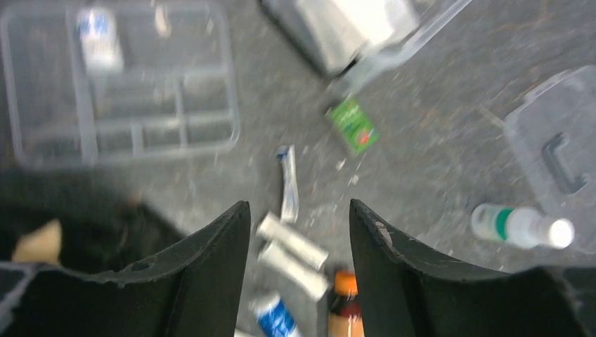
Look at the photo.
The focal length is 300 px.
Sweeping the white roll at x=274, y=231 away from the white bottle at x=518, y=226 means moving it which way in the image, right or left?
left
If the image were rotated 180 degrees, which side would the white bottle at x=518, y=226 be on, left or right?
left
